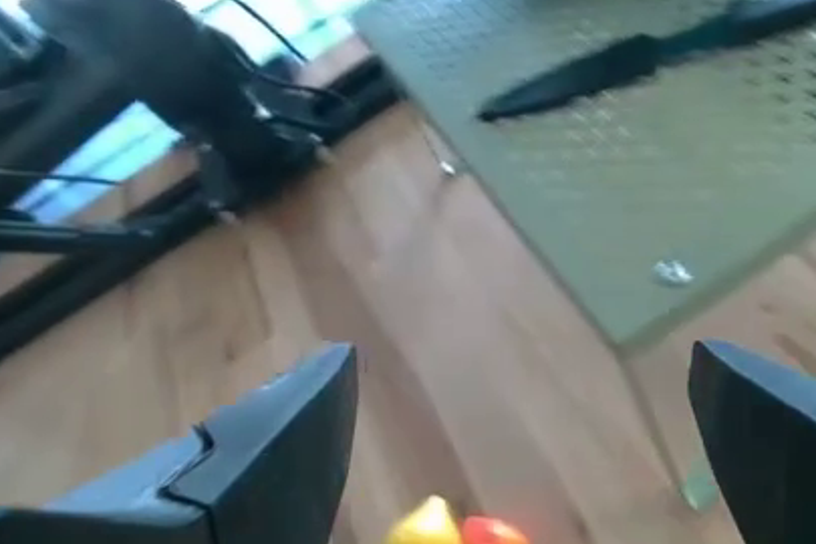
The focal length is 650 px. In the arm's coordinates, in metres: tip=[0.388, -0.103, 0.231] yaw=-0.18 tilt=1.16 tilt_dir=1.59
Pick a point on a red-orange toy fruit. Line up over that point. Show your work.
Red-orange toy fruit: at (494, 542)
Spot straight below the gripper: below the image
Gap right in the image ≈ -0.093 m
Gap up in the image ≈ 0.050 m
Image right, in the arm's axes = (cos(yaw), sin(yaw)) = (cos(-0.18), sin(-0.18)) = (0.984, -0.179)
Image up, in the arm's axes = (-sin(yaw), cos(yaw)) = (0.179, 0.984)
Move = gap right × image right + gap up × image up = -0.093 × (0.984, -0.179) + 0.050 × (0.179, 0.984) = (-0.083, 0.066) m
Target = tip + move = (0.388, -0.103) + (-0.083, 0.066) = (0.305, -0.037) m
Distance to move = √((-0.083)² + 0.066²) = 0.106 m
Lined up already (within 0.02 m)? 0.106 ≥ 0.02, so no
